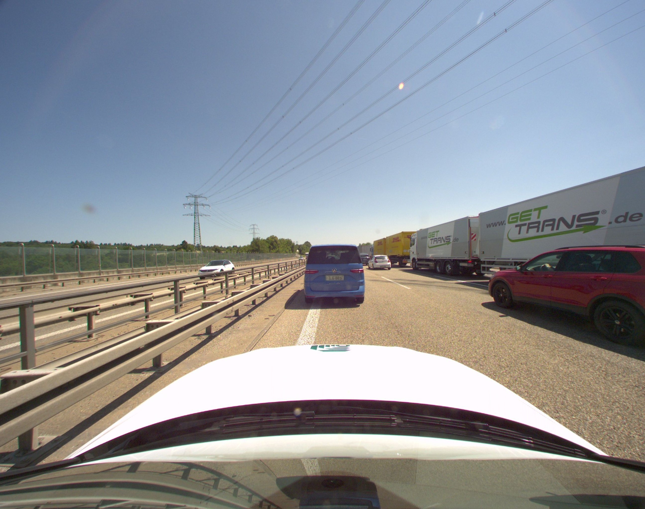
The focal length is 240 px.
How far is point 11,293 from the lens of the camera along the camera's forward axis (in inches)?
677

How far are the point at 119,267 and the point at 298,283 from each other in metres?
26.3

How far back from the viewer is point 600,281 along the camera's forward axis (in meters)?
4.25

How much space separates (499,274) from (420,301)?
2.26 m

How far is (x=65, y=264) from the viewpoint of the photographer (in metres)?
21.7

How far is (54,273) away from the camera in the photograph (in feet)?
68.8

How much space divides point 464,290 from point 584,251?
537cm

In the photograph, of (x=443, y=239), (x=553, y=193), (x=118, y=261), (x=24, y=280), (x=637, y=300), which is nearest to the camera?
(x=637, y=300)

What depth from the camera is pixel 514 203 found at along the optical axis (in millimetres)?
10489

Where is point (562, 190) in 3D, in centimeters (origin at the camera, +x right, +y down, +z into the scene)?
(813, -215, 834)

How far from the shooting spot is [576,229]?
7891 mm

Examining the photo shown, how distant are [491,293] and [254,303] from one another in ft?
23.0

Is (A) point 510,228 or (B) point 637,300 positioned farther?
(A) point 510,228

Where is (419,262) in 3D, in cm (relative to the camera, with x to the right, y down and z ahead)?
(829, 86, 2154)

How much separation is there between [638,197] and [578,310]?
447 cm

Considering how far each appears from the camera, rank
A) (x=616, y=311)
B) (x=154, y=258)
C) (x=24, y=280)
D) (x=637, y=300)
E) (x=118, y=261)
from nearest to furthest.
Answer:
(x=637, y=300), (x=616, y=311), (x=24, y=280), (x=118, y=261), (x=154, y=258)

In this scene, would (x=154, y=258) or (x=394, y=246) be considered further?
(x=154, y=258)

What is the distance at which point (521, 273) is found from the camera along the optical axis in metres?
6.00

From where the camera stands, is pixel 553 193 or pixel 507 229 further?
pixel 507 229

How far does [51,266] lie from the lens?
2055 cm

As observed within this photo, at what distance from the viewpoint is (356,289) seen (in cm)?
714

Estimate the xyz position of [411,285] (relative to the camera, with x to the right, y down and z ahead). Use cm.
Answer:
(406, 154, 1159)

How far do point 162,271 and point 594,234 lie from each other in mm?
39060
